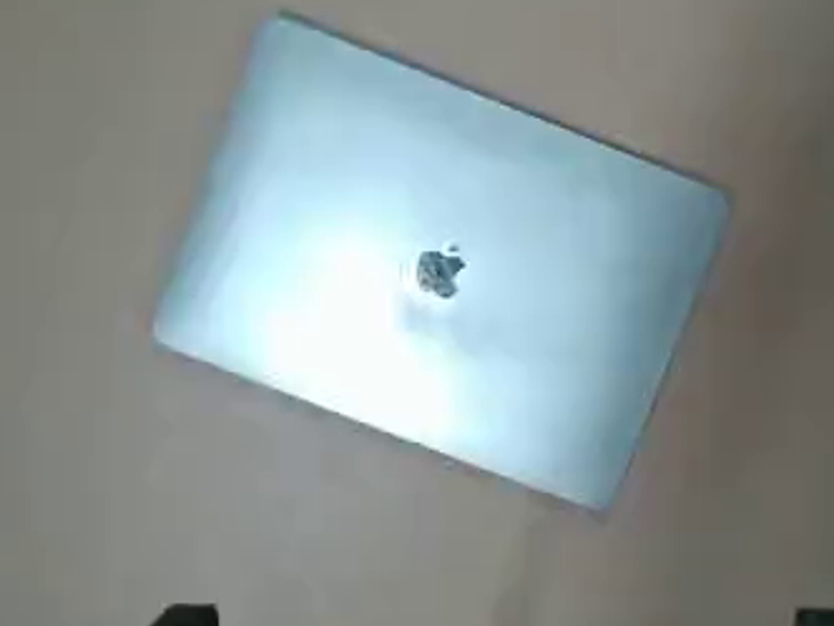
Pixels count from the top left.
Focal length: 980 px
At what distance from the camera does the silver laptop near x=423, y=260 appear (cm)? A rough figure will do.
60 centimeters
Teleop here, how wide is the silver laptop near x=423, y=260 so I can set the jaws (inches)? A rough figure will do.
8 inches
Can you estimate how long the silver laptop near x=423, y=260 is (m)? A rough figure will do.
0.31 meters
